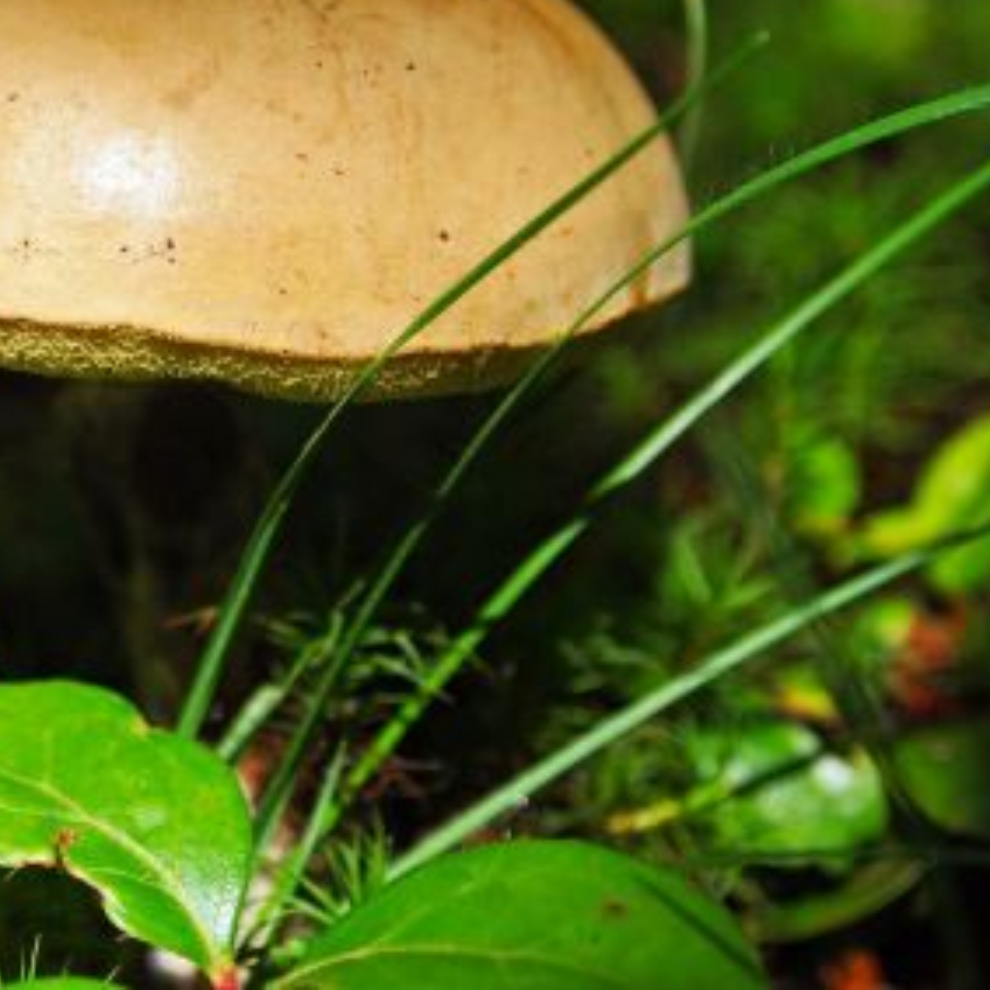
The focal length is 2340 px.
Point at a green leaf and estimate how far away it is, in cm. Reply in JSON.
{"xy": [75, 806], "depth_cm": 18.9}
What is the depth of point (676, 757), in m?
0.246
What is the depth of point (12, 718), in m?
0.197
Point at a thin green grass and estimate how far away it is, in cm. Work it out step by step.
Pixel: (369, 376)
Edges: (180, 732), (753, 40)
Apparent span = √((753 − 180)² + (732 − 40)²) = 898 px
True span ≈ 7.9 cm
Distance from the camera = focal length × true span ÷ apparent span = 2340 × 7.9 ÷ 898 = 20.6 cm
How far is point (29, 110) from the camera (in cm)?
19.4
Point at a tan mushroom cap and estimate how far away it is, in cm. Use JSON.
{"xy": [169, 138], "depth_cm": 19.1}
